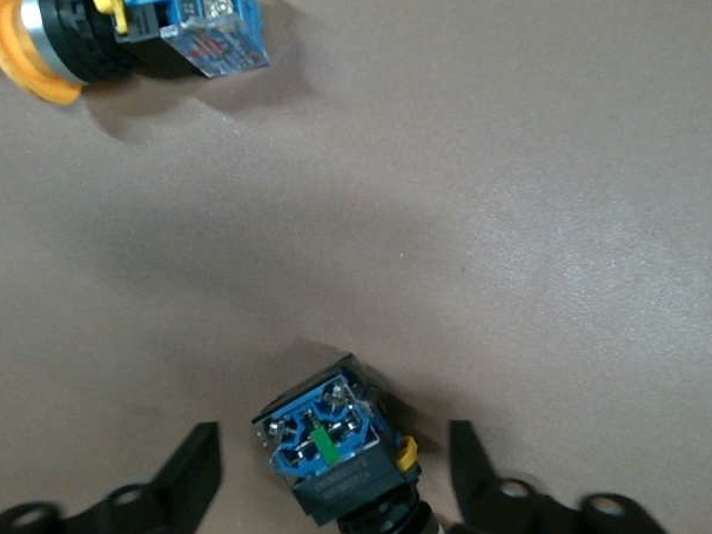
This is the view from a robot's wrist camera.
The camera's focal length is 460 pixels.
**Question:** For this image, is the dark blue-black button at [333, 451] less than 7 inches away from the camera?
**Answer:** Yes

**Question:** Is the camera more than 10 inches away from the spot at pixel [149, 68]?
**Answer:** No

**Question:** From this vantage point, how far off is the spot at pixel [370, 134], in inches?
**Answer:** 6.3 inches

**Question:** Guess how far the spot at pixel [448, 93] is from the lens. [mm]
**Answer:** 157 millimetres

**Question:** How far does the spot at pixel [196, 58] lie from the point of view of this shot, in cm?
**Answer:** 14.9 centimetres

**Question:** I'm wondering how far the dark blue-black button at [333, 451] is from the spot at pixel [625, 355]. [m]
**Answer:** 0.105 metres

